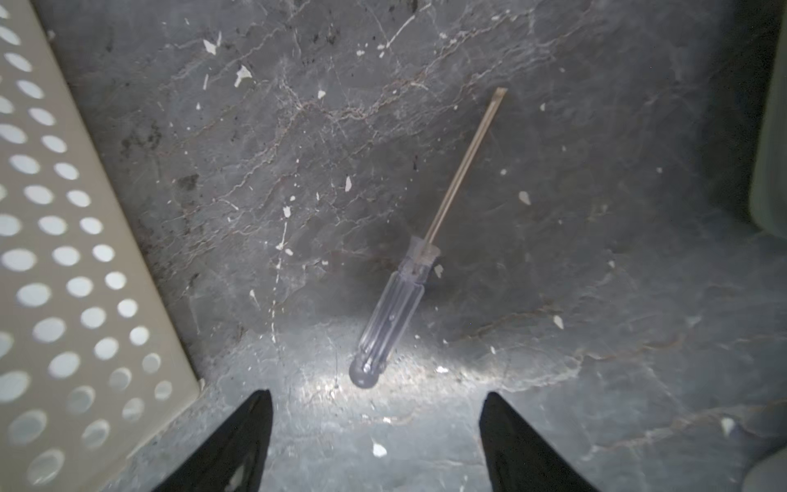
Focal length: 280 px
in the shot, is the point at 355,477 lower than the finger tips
yes

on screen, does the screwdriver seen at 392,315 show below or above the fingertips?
above

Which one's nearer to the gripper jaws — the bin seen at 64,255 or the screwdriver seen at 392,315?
the screwdriver

